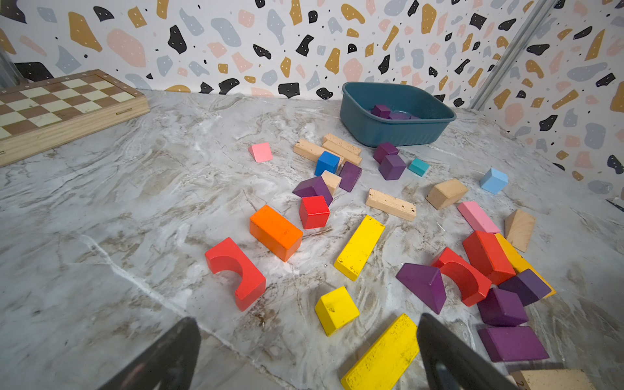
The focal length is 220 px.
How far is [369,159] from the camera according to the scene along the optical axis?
16.47 inches

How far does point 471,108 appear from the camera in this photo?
0.775m

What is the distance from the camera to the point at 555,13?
1.934 feet

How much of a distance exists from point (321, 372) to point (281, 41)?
1.864 feet

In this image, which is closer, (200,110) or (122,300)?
(122,300)

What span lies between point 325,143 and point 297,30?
0.279 meters

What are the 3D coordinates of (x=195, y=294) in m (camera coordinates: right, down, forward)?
(-0.108, 0.083, 0.208)

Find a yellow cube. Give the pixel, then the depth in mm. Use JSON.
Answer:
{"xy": [335, 309], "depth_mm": 197}

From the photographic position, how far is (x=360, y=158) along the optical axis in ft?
1.285

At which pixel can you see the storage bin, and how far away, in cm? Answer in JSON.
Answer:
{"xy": [388, 132], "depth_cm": 42.5}

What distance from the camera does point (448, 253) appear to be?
0.874ft

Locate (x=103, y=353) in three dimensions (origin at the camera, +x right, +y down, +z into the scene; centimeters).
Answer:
(-15.9, 11.0, 16.9)

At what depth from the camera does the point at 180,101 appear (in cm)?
41.7

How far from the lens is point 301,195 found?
1.036 ft

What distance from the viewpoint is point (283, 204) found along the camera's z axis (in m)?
0.302

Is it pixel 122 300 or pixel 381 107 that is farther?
pixel 381 107

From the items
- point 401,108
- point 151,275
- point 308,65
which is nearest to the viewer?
point 151,275

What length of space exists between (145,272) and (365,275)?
229mm

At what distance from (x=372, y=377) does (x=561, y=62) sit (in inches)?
34.89
